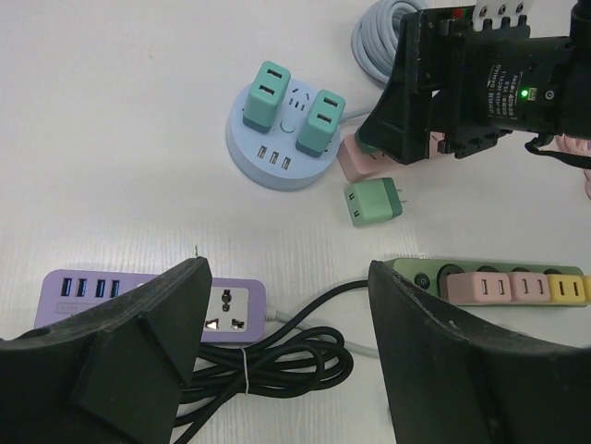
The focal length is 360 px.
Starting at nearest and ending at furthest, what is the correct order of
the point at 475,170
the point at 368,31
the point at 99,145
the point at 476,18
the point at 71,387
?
the point at 71,387 < the point at 476,18 < the point at 99,145 < the point at 368,31 < the point at 475,170

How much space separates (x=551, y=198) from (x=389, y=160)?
0.26 metres

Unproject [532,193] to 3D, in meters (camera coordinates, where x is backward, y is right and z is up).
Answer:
(-0.453, 0.295, 0.040)

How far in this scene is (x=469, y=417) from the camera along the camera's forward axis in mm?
62

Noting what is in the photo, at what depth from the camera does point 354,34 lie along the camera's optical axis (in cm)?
42.5

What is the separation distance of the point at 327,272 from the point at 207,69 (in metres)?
0.23

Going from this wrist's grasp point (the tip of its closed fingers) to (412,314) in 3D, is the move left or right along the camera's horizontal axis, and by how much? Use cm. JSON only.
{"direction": "right", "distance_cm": 3.2}

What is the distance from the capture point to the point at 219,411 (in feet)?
0.94

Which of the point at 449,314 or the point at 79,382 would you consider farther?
the point at 449,314

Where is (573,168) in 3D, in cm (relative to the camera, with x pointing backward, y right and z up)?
(-48.9, 37.6, 7.7)

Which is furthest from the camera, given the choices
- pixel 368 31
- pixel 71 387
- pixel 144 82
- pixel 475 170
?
pixel 475 170

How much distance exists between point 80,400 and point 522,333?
0.41 metres

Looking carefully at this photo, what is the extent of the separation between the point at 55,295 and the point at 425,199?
353 millimetres

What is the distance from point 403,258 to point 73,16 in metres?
0.39

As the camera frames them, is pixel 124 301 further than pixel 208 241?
No

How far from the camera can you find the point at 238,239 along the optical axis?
1.073ft

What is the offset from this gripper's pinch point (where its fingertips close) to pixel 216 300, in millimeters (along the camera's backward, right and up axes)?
(-130, -60, -42)

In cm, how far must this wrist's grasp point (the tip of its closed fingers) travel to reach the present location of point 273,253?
18.5

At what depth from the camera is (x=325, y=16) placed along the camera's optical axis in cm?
42.9

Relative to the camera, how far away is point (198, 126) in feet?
1.13

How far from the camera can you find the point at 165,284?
0.11m

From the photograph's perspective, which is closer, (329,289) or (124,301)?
(124,301)

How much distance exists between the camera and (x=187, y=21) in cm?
37.1

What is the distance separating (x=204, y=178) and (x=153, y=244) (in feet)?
0.25

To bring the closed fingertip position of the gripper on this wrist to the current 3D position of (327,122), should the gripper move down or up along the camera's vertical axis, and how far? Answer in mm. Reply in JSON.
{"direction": "up", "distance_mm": 101}

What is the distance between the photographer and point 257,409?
0.29 metres

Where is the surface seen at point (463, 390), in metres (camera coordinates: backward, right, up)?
(-0.061, 0.028, -0.028)
